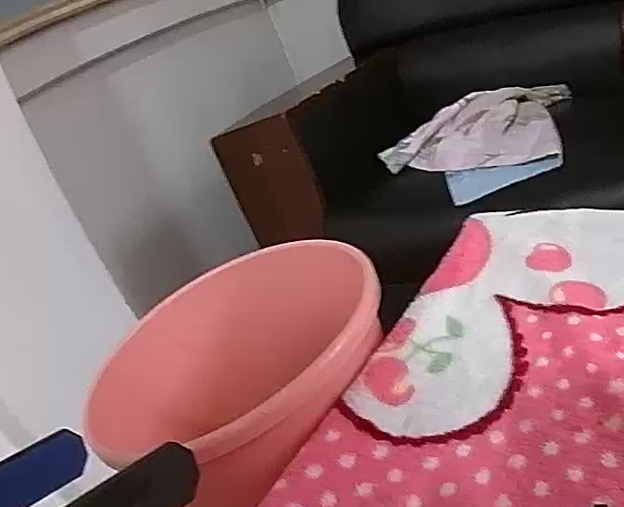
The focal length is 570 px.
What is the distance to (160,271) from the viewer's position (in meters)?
1.369

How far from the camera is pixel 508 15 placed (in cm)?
117.4

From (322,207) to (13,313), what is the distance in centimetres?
56.7

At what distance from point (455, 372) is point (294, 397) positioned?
0.283 ft

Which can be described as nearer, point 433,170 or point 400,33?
point 433,170

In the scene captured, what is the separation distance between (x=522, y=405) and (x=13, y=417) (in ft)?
3.034

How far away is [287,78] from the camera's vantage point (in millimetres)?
1746

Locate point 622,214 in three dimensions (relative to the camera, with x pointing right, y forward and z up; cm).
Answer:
(20.0, 33.6, 3.3)

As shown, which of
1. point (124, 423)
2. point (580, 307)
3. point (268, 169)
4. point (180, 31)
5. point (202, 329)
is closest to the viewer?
point (580, 307)

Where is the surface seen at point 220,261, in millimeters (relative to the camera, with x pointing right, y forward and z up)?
(-244, 1520, -16)

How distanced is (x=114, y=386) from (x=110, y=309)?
0.628m

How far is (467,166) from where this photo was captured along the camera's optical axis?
2.947 feet

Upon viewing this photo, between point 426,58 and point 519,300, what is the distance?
3.490 ft

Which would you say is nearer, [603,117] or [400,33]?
[603,117]

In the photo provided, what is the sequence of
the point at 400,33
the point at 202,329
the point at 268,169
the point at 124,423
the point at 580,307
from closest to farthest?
the point at 580,307 → the point at 124,423 → the point at 202,329 → the point at 268,169 → the point at 400,33

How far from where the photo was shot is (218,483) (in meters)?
0.291

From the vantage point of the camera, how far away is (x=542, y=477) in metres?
0.209

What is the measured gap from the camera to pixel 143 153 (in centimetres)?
134.9

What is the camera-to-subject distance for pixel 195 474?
0.513 feet

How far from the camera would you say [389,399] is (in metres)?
0.286

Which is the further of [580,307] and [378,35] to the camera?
[378,35]

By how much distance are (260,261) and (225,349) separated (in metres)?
0.082

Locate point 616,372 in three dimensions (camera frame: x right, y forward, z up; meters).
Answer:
(0.142, 0.236, -0.053)
